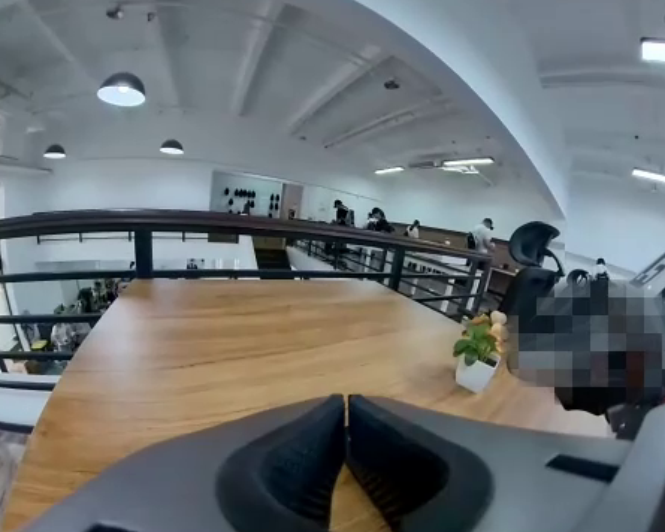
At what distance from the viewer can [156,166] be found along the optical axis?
4.434 m

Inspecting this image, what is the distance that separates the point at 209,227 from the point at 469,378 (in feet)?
3.031

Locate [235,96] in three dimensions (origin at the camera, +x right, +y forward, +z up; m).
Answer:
(-1.969, 3.881, 3.473)

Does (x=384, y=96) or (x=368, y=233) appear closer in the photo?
(x=368, y=233)

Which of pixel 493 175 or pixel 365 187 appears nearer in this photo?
pixel 493 175

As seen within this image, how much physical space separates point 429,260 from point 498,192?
3.591 meters

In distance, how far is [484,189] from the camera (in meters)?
4.671

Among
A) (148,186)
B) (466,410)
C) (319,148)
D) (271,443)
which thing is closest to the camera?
(271,443)

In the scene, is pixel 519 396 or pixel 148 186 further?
pixel 148 186

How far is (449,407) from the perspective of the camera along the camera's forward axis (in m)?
0.303

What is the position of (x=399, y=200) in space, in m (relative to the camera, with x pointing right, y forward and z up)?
(1.912, 6.254, 1.892)

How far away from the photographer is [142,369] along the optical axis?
0.901 feet

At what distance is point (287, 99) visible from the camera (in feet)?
13.525

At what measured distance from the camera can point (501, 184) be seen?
4379 mm

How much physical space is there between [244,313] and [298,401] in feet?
1.038

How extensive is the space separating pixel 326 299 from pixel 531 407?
61.6 cm

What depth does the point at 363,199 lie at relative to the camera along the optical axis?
261.86 inches

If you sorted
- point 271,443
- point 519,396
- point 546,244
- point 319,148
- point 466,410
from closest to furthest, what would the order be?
point 271,443 < point 466,410 < point 519,396 < point 546,244 < point 319,148

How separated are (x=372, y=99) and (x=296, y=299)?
450.5 cm

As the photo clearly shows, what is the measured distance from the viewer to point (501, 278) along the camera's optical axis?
4260mm

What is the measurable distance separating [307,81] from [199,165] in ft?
10.655

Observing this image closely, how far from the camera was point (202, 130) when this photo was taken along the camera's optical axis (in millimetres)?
4553

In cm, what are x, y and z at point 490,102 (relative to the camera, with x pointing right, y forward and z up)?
(123.3, 137.1, 133.9)
